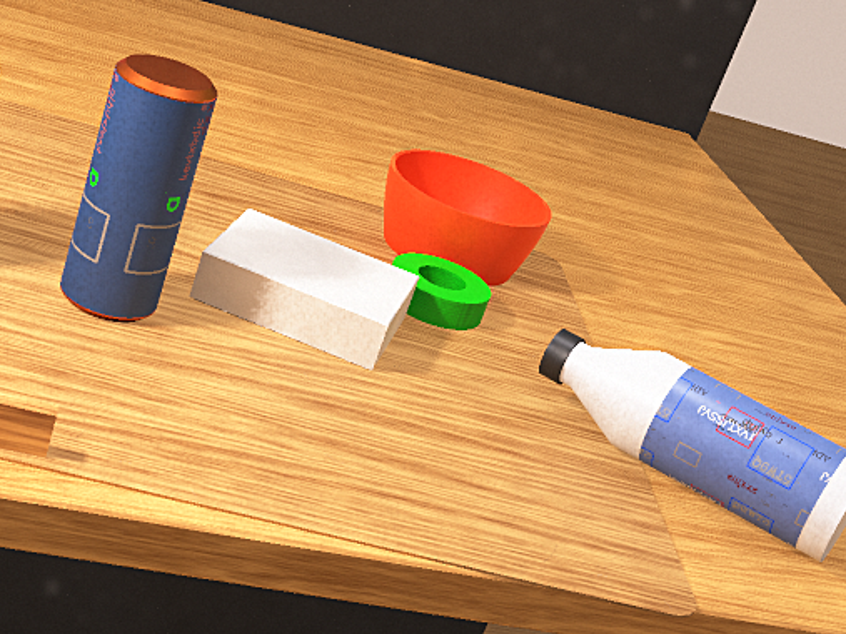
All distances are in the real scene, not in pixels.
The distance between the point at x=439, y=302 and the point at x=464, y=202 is 177 mm.
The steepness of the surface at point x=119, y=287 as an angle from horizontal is 90°.
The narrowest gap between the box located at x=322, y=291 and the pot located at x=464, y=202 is 79 mm.
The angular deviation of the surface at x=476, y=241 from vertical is 10°.
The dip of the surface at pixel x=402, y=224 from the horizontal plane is 76°.
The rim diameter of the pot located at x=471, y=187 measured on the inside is 108 mm.
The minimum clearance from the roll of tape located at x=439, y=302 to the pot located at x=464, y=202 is 10 mm.
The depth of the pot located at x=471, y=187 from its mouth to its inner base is 47 mm.
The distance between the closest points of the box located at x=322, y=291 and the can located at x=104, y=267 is 28 mm.
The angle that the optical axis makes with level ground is 23°.
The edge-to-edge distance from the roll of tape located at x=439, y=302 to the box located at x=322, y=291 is 9 mm.
